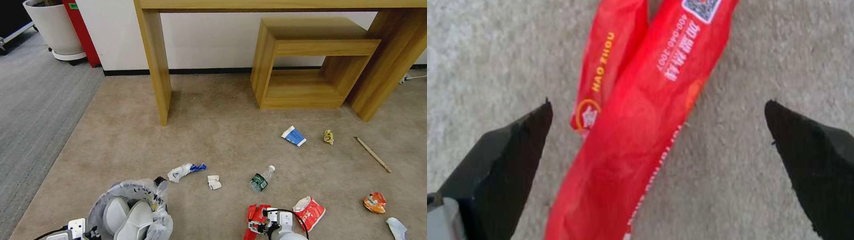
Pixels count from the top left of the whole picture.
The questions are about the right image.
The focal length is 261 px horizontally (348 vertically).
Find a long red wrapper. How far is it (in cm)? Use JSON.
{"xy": [638, 133], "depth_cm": 15.0}
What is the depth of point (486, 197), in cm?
7.3
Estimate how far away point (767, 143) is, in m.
0.178
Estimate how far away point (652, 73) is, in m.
0.154
